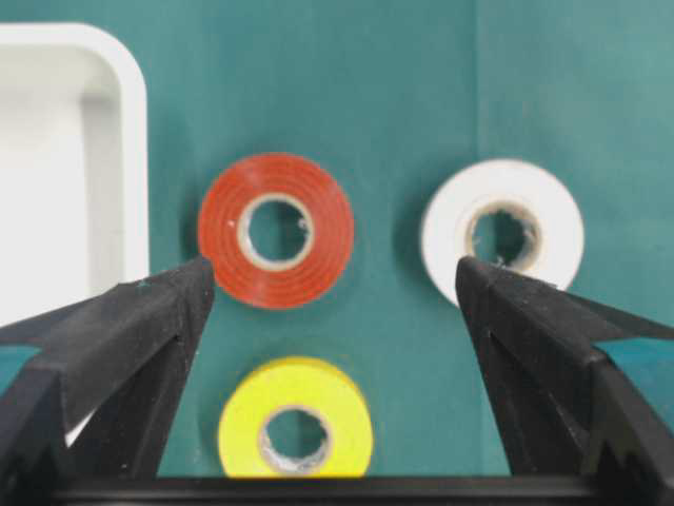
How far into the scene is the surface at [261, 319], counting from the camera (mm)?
About 339 mm
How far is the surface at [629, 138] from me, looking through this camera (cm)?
About 33.4 cm
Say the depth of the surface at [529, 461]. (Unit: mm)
About 124 mm
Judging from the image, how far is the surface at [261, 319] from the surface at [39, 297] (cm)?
About 11.2 cm
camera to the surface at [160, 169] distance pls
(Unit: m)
About 0.335 m
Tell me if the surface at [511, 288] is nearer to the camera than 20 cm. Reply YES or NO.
YES
